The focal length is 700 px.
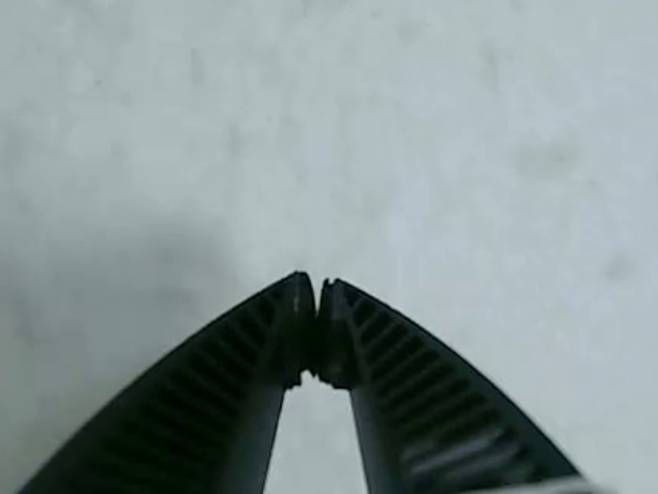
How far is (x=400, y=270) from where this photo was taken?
7.45 inches

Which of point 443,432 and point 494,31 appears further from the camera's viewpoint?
point 494,31

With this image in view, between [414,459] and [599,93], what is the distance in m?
0.160

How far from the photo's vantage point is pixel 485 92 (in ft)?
0.658

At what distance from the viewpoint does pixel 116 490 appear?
0.286ft

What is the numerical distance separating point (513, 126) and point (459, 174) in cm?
2.4

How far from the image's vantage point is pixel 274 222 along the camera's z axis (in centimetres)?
17.9

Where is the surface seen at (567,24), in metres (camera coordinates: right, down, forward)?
(0.074, -0.069, 0.209)

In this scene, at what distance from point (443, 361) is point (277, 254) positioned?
8.0 cm

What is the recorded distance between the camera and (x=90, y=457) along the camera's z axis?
92 millimetres

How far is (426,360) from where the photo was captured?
0.106m

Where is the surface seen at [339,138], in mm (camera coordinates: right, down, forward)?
(3, -29, 186)

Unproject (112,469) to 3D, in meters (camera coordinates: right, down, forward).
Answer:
(-0.027, 0.028, 0.091)

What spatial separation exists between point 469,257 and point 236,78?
81mm

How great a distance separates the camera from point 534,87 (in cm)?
20.5

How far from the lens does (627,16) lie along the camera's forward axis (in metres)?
0.215

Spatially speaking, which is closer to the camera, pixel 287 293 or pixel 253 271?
pixel 287 293

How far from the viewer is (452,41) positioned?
0.198 meters
